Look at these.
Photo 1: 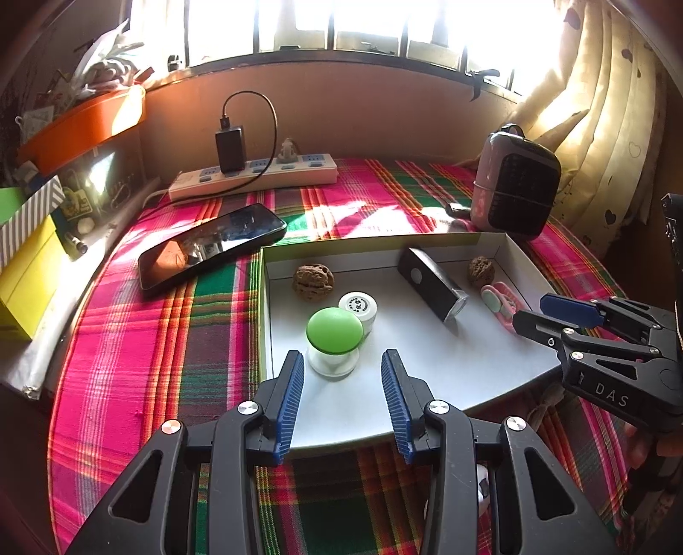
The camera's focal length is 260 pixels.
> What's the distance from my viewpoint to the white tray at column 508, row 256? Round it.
23 cm
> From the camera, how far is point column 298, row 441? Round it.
13 cm
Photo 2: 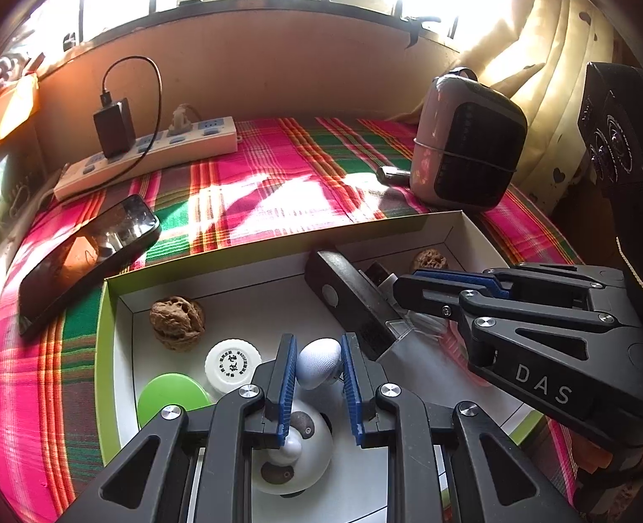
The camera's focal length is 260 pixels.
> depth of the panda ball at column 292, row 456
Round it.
8 cm
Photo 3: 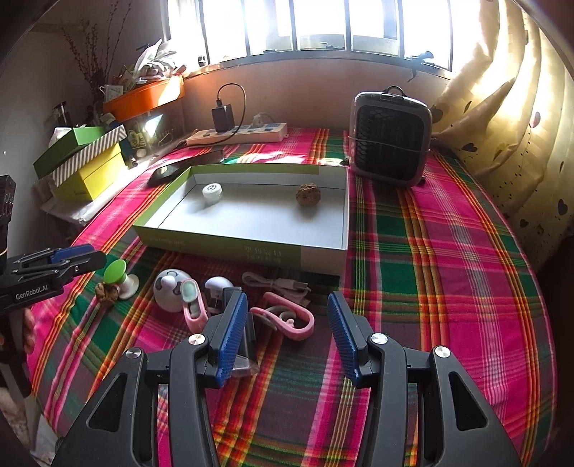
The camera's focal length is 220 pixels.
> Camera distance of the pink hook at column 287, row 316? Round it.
16 cm
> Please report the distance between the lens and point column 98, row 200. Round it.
38 cm
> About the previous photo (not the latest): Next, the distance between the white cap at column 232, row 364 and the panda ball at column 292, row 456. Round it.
5 cm
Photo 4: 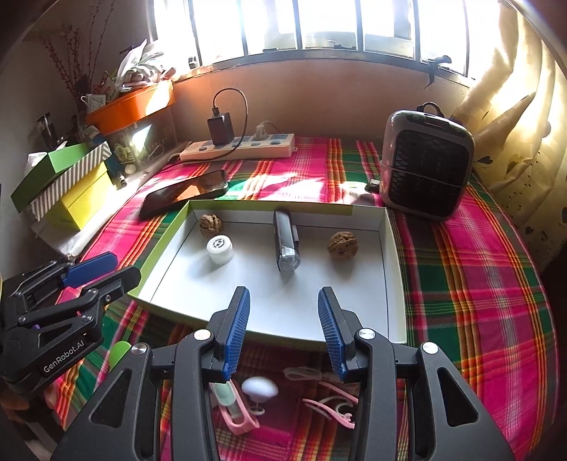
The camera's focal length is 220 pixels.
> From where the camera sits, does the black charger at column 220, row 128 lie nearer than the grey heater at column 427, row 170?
no
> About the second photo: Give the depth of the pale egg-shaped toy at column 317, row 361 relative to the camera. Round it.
10 cm
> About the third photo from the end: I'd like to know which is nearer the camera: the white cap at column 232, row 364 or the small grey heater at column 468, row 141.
the white cap
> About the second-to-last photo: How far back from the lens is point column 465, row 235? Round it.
22 cm
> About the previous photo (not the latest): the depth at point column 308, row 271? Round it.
20 cm
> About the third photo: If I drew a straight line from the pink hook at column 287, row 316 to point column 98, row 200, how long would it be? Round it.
52 cm
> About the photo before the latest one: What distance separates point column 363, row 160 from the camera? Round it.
29 cm
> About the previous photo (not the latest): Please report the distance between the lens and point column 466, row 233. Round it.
22 cm
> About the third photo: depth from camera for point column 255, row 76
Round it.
49 cm
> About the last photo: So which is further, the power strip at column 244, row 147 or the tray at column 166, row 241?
the power strip
